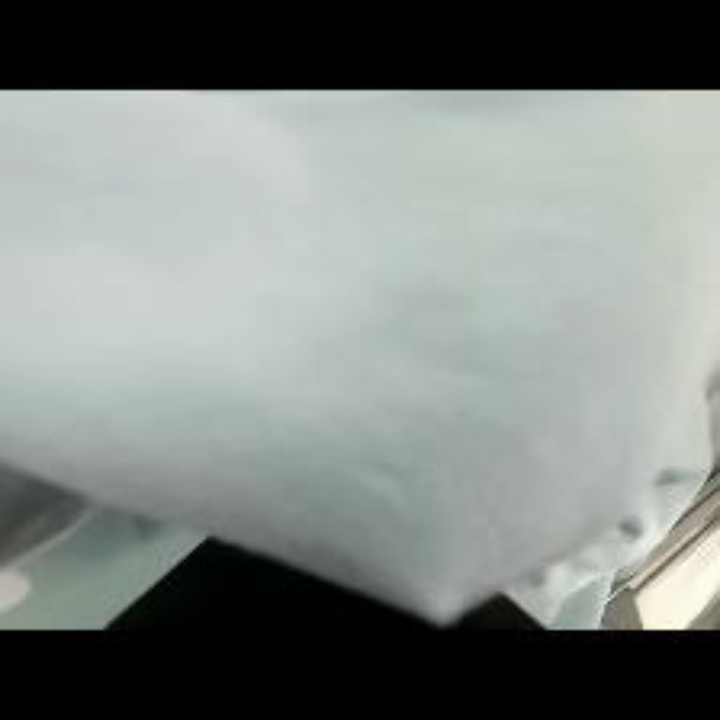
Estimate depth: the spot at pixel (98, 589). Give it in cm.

20.7 cm

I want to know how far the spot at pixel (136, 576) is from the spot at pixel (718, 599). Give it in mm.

415 mm

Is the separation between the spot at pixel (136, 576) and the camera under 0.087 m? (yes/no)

No

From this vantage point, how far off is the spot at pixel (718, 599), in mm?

488 mm

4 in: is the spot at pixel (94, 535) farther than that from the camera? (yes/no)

Yes

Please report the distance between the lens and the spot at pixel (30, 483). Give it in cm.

18.4 cm

